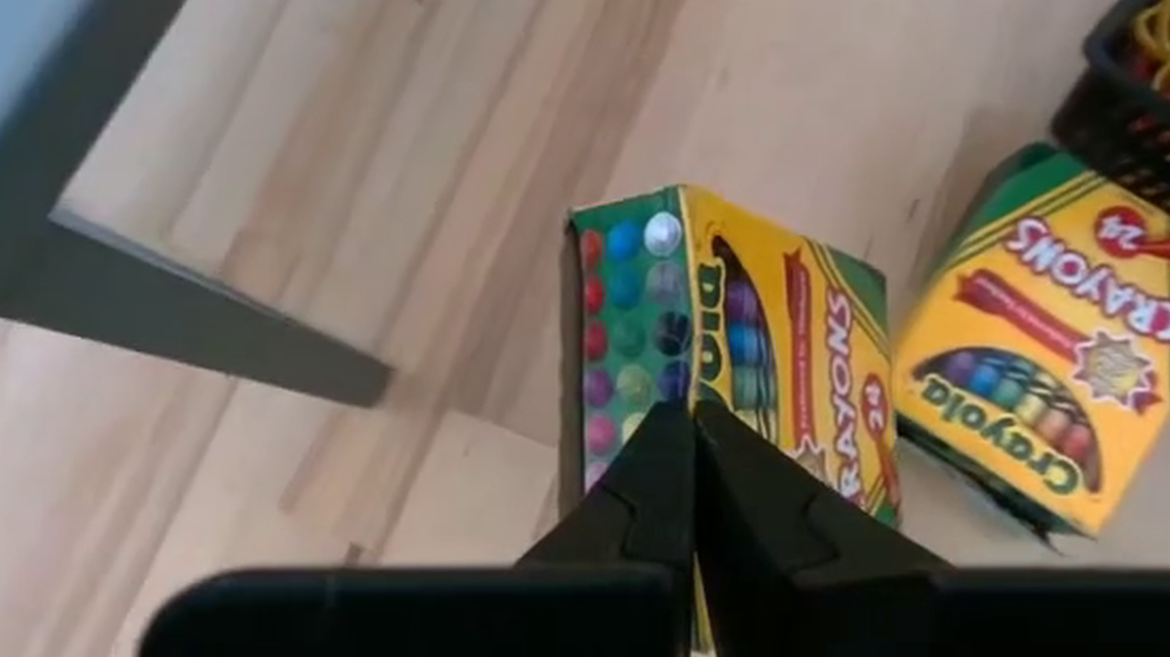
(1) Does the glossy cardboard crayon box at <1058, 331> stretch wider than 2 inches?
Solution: Yes
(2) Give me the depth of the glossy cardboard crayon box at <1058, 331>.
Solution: 7.9 inches
